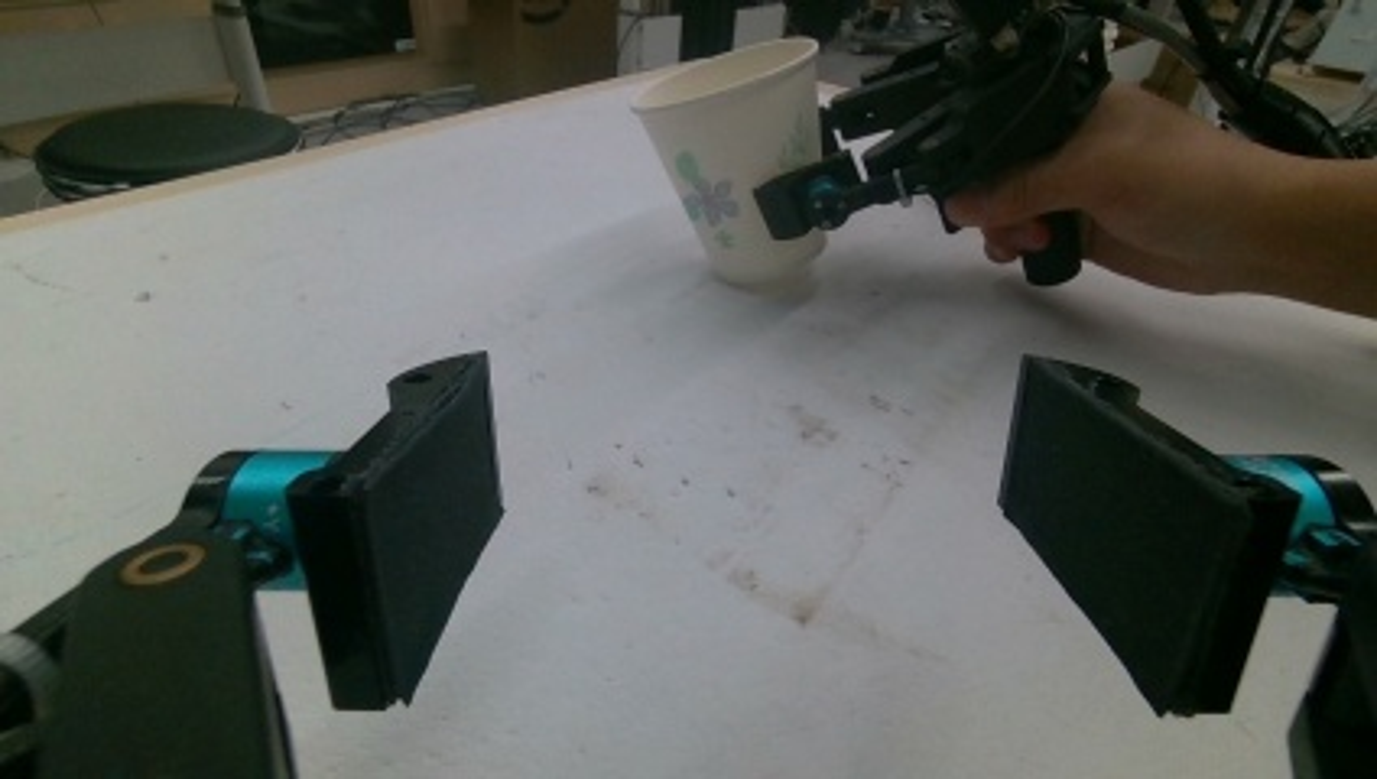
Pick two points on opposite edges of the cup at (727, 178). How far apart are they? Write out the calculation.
Real size ≈ 10.4 cm
Edge pixels: (723, 55), (731, 282)
Size in pixels = √((731 − 723)² + (282 − 55)²) = 227 px
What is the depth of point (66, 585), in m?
0.170
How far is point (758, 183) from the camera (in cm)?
27.9
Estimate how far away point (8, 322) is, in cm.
25.5
